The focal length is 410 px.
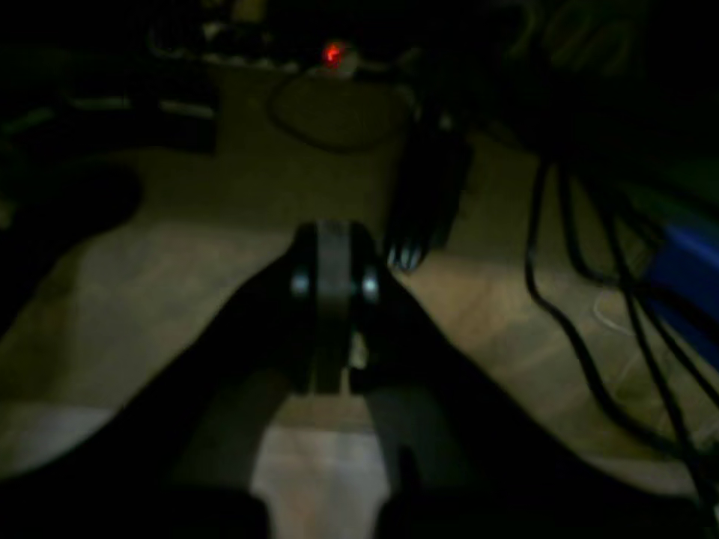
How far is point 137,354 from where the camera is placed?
328 mm

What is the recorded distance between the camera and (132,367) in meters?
0.333

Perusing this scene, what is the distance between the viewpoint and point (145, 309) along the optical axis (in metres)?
0.311

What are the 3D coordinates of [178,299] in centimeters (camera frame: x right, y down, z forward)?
(-14.4, 2.4, 31.1)

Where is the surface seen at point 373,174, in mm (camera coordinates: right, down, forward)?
(9, -66, 283)

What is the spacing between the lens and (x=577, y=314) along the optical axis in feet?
1.107

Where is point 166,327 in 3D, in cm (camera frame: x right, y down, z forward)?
(-15.8, 4.8, 32.0)

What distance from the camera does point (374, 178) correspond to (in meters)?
0.285

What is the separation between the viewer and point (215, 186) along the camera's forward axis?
0.907 feet

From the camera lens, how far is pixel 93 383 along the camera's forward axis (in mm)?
336

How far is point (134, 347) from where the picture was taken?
325 millimetres

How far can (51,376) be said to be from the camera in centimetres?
32.8
